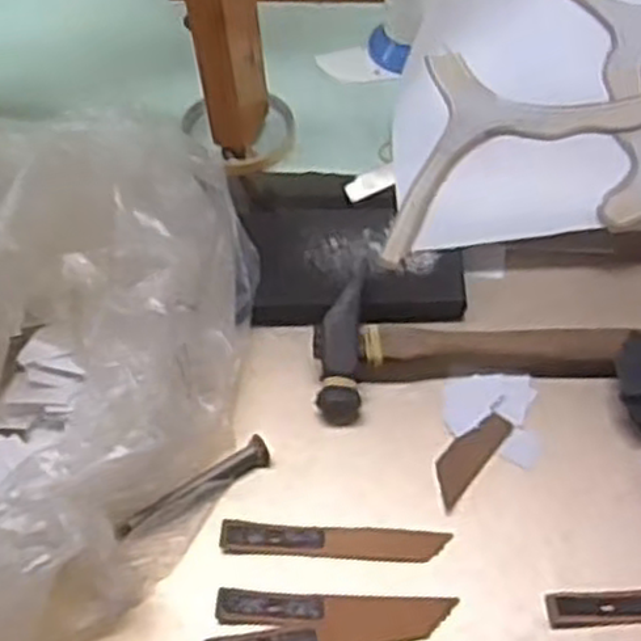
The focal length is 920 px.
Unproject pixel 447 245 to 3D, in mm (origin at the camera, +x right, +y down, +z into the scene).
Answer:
(83, -49, 605)

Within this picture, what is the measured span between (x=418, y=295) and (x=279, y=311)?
0.294ft

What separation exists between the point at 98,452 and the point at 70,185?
0.549 ft

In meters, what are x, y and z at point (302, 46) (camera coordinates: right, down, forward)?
(-0.014, -0.214, 0.704)

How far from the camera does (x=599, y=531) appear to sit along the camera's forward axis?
1.688 feet

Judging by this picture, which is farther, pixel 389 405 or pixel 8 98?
pixel 8 98

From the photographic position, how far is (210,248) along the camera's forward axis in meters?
0.590

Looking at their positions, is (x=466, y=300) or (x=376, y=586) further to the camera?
(x=466, y=300)

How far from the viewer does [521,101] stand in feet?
2.132

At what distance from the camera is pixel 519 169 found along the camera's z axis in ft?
2.041

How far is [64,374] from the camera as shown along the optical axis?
0.561 metres

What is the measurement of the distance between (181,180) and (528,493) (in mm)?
287

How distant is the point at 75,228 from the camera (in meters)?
0.555

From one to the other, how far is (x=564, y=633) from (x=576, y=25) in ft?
1.412

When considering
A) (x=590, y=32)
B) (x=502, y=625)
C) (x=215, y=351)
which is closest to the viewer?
(x=502, y=625)

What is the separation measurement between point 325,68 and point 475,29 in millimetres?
116

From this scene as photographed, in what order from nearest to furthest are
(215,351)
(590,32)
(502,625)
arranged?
(502,625), (215,351), (590,32)

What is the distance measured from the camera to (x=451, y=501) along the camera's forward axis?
1.734ft

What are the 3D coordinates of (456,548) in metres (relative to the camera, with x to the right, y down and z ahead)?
(0.074, 0.123, 0.512)

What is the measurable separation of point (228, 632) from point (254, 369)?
6.32 inches

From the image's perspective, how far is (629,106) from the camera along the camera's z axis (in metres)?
0.637

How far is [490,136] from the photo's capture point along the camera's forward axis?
0.638 meters

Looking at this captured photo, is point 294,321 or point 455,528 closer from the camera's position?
point 455,528
